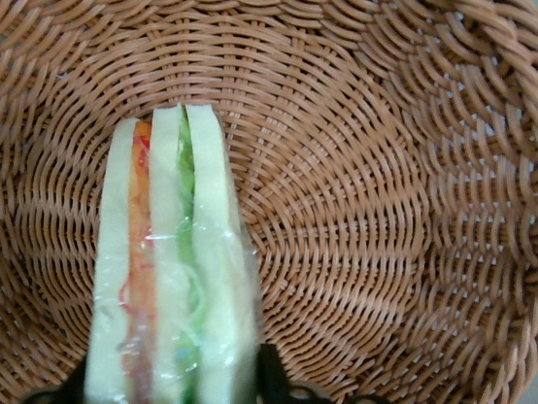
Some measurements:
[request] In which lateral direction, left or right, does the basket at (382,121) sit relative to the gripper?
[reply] Hmm, right.
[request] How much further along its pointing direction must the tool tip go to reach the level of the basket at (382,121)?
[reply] Close to 0.027m.
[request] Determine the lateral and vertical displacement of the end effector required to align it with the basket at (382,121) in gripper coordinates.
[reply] The gripper should go 0.081m to the right and 0.103m up.
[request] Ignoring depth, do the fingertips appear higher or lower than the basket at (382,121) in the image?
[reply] The fingertips are lower in the image.
